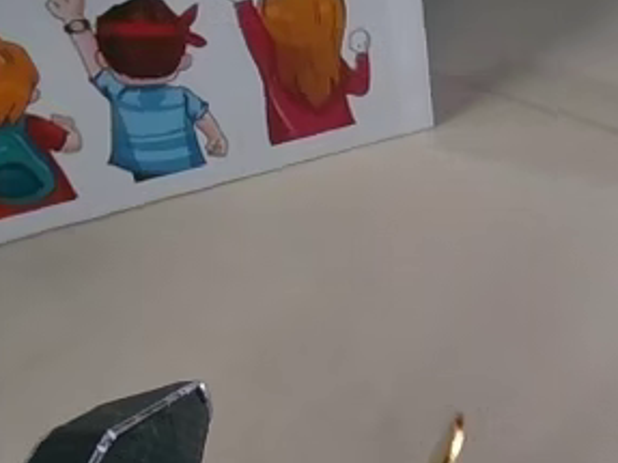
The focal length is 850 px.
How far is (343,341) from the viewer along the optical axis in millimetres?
180

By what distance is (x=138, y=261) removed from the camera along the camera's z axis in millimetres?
210

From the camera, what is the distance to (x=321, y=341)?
7.13 inches

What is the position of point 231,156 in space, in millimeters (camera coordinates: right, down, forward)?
(-19, -18, 221)

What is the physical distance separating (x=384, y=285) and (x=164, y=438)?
0.352 feet

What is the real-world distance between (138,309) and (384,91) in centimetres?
8.2

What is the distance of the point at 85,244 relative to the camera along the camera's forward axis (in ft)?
0.71

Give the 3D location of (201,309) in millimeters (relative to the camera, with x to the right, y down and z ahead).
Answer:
(-24, 18, 195)

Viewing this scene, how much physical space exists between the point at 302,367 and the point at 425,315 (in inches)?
1.14

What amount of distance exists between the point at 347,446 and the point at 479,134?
10.4 centimetres

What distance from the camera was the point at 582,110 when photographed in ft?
0.75

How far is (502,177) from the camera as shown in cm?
21.3

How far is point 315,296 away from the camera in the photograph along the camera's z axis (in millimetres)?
192

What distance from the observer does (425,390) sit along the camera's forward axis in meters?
0.17

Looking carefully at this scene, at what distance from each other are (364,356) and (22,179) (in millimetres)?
94

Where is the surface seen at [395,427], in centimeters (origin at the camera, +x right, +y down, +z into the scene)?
(1.6, 3.7, 15.9)

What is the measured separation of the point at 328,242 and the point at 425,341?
4.0cm

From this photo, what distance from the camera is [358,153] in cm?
22.8
